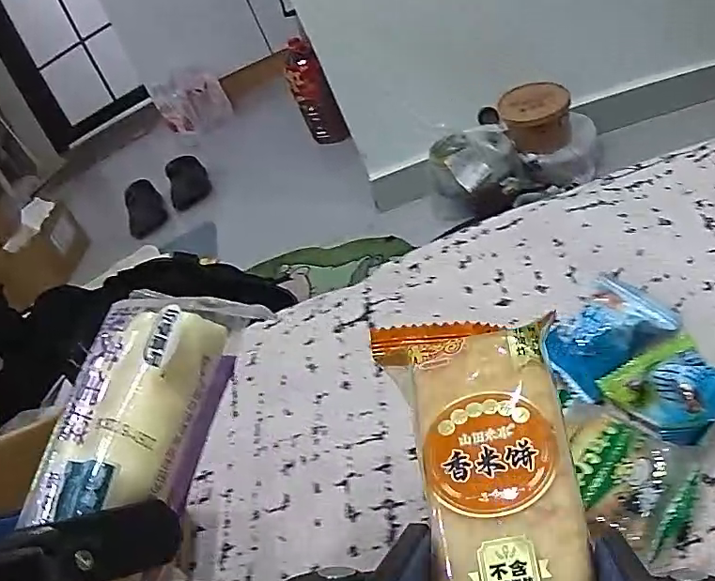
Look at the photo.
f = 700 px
Query: Compute the depth of pixel (699, 392) in camera coordinates. Give it in millimetres.
Result: 254 mm.
Query: How far into the scene is pixel (602, 562), counting from the camera? Give it in millimetres.
Result: 112 mm.
Query: nearer the camera? pixel (34, 74) or pixel (588, 312)
Result: Pixel (588, 312).
